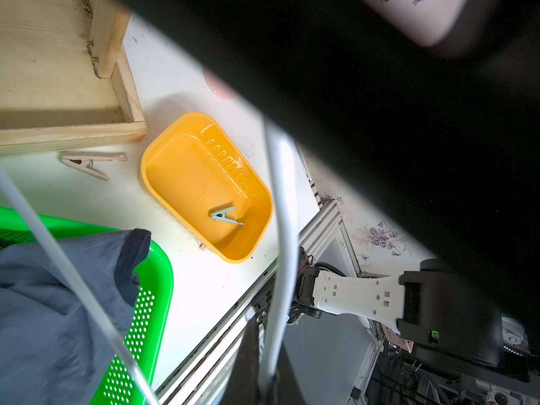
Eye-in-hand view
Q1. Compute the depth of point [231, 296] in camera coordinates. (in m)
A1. 0.467 m

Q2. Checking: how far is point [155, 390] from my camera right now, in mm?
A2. 358 mm

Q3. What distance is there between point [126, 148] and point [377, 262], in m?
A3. 0.764 m

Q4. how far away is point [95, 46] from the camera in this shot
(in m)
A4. 0.308 m

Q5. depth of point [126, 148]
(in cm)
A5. 35.4 cm

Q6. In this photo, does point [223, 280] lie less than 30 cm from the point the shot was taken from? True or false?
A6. False

